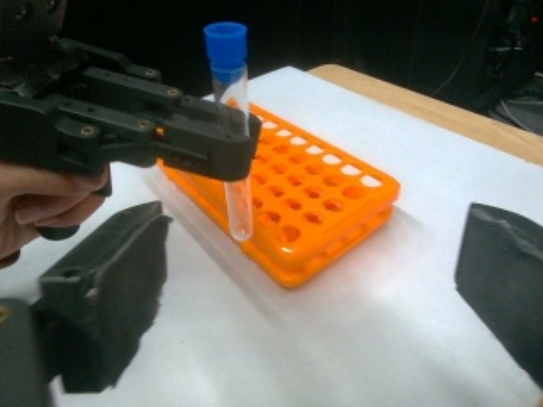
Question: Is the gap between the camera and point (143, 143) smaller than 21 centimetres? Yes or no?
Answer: Yes

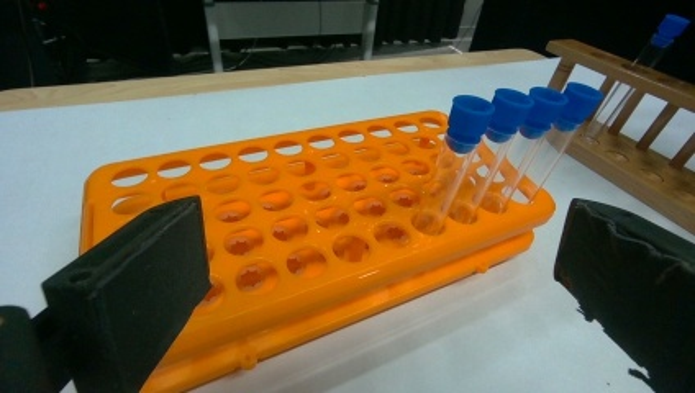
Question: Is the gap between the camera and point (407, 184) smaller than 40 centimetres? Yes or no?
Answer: Yes

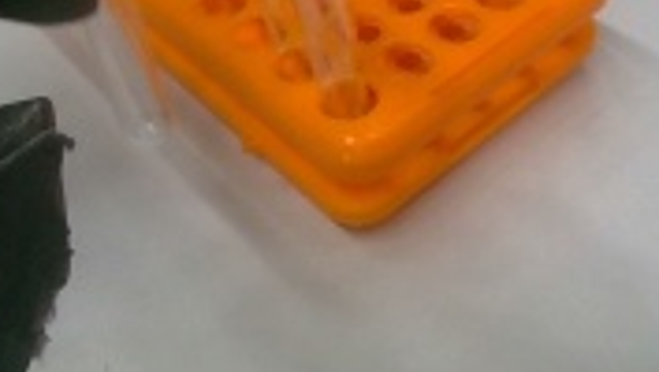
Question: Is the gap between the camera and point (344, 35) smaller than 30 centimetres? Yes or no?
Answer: Yes

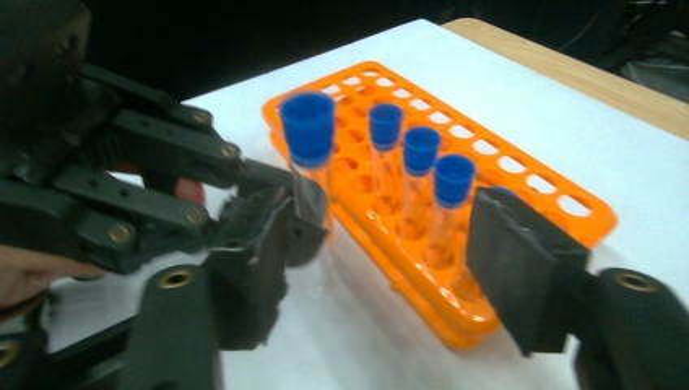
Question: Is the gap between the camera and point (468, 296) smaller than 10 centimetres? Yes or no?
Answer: No

